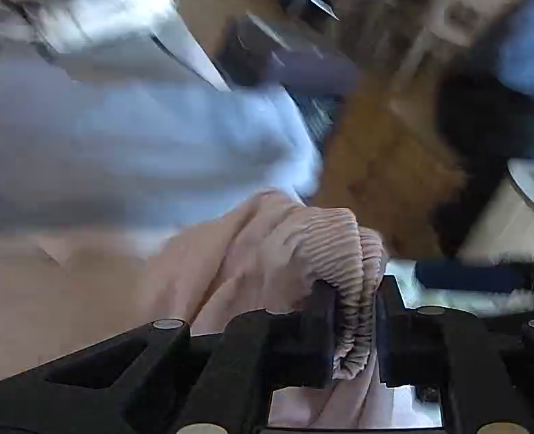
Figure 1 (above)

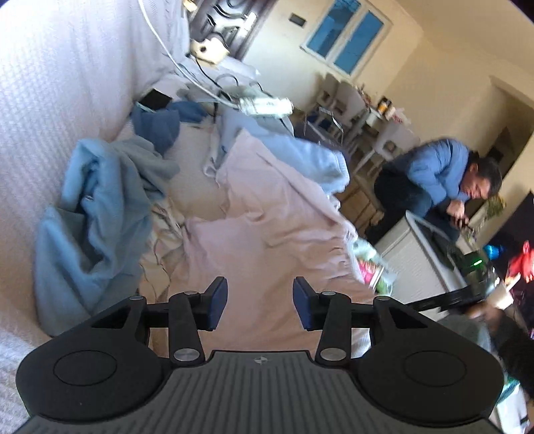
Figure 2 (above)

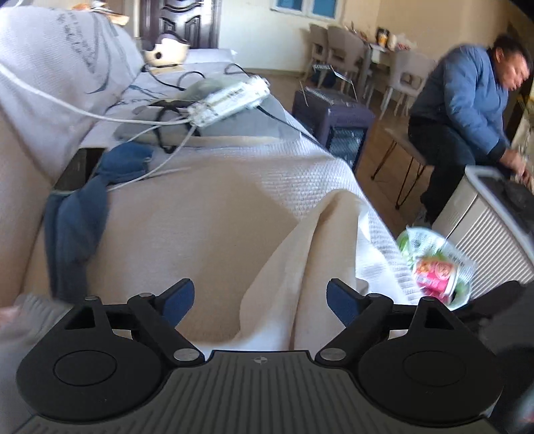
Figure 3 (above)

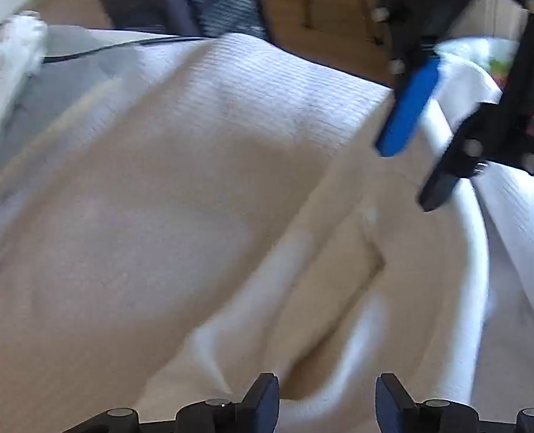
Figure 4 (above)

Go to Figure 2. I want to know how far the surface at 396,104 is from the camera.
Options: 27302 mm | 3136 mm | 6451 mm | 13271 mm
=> 3136 mm
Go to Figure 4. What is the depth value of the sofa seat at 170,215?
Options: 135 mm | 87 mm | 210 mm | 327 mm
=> 327 mm
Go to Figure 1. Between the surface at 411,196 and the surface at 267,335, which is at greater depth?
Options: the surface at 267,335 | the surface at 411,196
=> the surface at 411,196
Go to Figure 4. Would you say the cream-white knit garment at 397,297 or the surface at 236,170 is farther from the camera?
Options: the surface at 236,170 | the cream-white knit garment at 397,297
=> the surface at 236,170
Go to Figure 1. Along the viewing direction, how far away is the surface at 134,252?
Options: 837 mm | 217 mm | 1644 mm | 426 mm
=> 426 mm
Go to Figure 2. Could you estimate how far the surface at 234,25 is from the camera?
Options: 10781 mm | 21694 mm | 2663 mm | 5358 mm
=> 2663 mm
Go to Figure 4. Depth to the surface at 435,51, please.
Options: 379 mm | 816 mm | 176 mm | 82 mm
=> 176 mm
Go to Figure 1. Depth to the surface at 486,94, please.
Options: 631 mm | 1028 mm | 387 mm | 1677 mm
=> 1028 mm
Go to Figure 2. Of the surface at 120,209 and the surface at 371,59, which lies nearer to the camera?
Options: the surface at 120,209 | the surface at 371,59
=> the surface at 120,209
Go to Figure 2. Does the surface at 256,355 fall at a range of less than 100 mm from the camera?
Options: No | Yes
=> Yes
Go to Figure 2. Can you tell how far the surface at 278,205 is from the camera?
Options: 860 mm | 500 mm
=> 500 mm
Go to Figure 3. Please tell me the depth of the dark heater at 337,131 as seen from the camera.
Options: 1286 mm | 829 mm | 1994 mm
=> 829 mm
